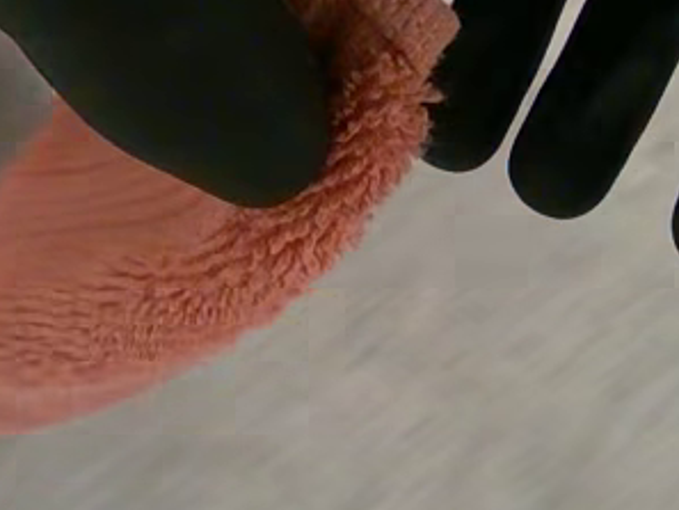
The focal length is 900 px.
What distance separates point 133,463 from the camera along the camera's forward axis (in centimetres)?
50.5

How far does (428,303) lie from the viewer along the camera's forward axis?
490 millimetres

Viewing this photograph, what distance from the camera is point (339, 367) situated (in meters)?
0.494

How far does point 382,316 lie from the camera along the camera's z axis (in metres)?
0.491

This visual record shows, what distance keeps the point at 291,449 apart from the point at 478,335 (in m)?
0.119

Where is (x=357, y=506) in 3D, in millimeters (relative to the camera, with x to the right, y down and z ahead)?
(11, 137, 496)

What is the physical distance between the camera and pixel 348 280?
0.492m

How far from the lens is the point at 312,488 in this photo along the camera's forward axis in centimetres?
49.8

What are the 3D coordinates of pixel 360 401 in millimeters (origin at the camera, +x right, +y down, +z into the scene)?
(12, 80, 494)

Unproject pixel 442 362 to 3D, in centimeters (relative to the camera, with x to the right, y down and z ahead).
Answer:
(5.6, 5.8, 48.9)

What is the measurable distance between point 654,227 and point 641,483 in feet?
0.466

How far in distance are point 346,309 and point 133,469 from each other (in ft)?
0.473

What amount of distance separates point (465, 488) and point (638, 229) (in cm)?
17.1

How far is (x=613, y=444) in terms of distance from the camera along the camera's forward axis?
0.484 meters

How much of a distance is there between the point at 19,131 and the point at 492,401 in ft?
0.981

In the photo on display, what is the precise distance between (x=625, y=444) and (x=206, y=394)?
23.1 centimetres

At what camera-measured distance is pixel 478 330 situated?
48.7 cm

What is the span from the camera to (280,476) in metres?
0.499
